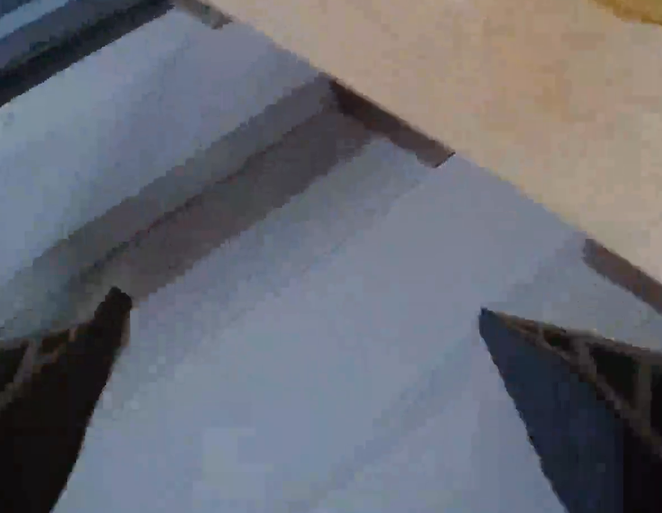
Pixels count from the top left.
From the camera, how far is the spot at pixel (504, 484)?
4.5 ft
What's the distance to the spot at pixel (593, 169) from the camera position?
1.1 ft
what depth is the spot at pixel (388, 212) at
5.7 ft
